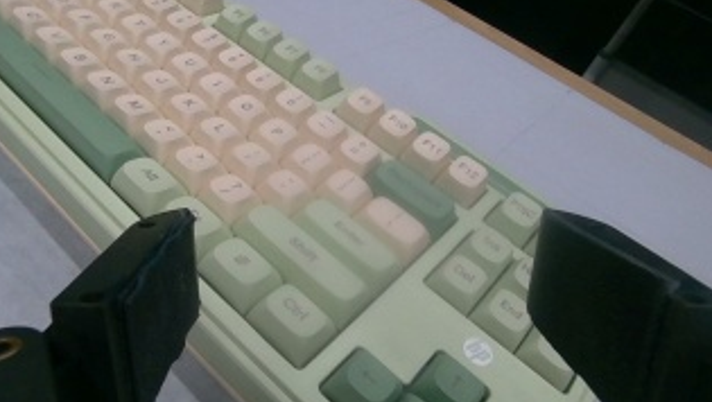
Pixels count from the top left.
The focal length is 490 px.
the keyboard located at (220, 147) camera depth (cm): 18.8
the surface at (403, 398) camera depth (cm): 14.0
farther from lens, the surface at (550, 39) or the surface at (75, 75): surface at (550, 39)
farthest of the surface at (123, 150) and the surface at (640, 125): surface at (640, 125)
